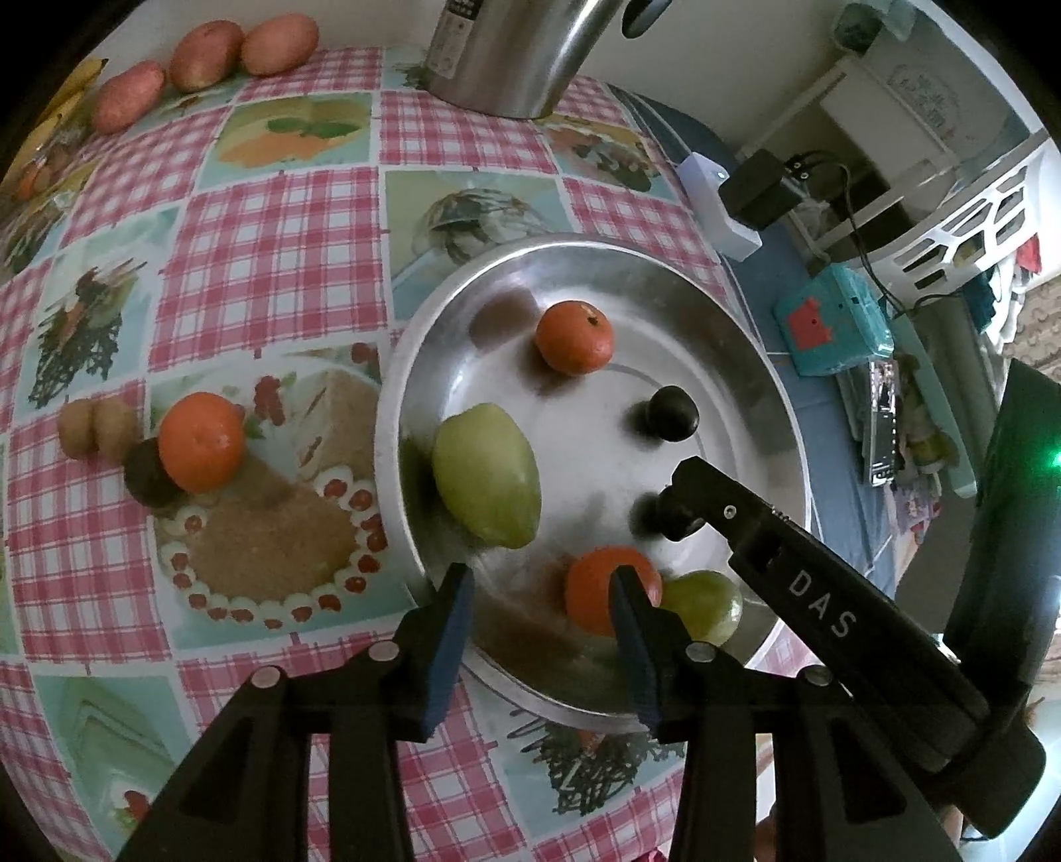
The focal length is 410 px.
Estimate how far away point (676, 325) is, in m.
0.219
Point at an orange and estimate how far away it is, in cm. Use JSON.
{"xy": [200, 432], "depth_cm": 10.4}
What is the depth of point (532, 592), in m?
0.165
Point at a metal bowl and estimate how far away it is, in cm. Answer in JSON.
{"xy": [465, 351], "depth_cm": 16.8}
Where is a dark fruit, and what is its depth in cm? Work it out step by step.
Pixel: (672, 417)
Edge pixels: (652, 396), (692, 435)
Apparent span = √((692 - 652)² + (435 - 396)²) = 56 px
True span ≈ 2.8 cm
Depth = focal length × true span / apparent span = 410 × 2.8 / 56 = 20.5 cm
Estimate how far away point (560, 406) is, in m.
0.190
